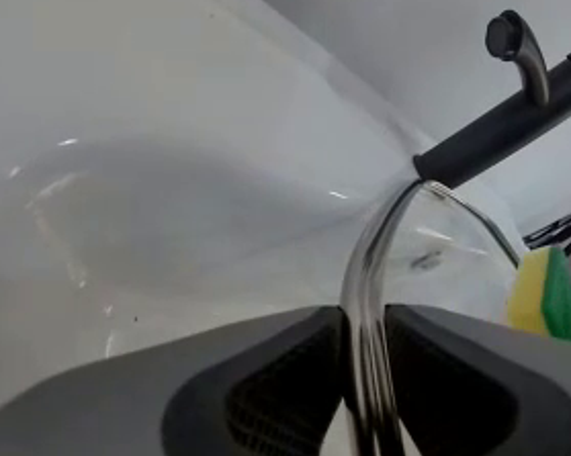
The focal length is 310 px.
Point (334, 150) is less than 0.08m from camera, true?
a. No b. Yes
a.
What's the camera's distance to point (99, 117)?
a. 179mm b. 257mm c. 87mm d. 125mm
c.
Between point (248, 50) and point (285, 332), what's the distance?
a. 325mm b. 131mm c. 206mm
b.
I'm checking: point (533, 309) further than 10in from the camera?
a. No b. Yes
a.
